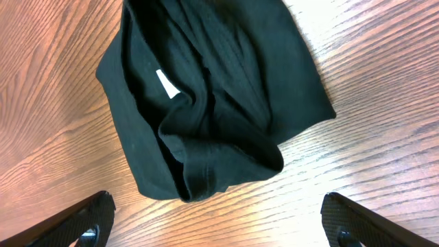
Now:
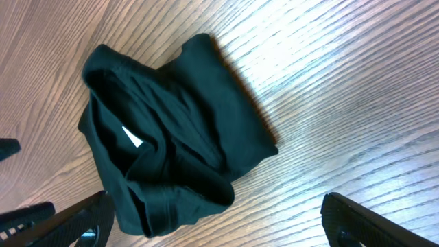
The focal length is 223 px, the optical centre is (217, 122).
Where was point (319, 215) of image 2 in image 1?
[366, 190]
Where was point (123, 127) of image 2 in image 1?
[158, 71]
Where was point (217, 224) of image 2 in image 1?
[243, 193]
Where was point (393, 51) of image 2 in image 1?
out of view
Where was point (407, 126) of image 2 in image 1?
out of view
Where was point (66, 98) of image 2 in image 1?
[75, 45]
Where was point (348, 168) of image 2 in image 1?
[414, 139]
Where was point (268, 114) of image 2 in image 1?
[326, 72]
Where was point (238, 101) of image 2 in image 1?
[299, 50]
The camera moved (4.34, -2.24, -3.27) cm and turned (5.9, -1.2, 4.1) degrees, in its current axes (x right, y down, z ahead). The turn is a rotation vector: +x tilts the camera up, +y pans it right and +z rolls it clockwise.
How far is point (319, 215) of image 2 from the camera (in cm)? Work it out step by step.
Match in image 1: (366, 190)
Lens distortion: small
Without the rotation = (366, 190) rotated by (-5.9, 1.2, -4.1) degrees = (384, 205)
Shift in x = 384 − 319 = 65 px
Pixels from centre = 384 − 217 = 167 px
Depth = (focal length × move right − pixels from centre × move ahead) ÷ shift = (223 × 4.34 − 167 × (-3.27)) ÷ 65 = (967.82 − (-546.09)) ÷ 65 = 1513.91 ÷ 65 = 23.3 cm
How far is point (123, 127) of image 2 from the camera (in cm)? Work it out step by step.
Match in image 1: (158, 71)
Lens distortion: small
Without the rotation = (158, 71) rotated by (-5.9, 1.2, -4.1) degrees = (161, 99)
Shift in x = 161 − 123 = 38 px
Pixels from centre = 161 − 217 = -56 px
Depth = (focal length × move right − pixels from centre × move ahead) ÷ shift = (223 × 4.34 − (-56) × (-3.27)) ÷ 38 = (967.82 − 183.12) ÷ 38 = 784.7 ÷ 38 = 20.7 cm
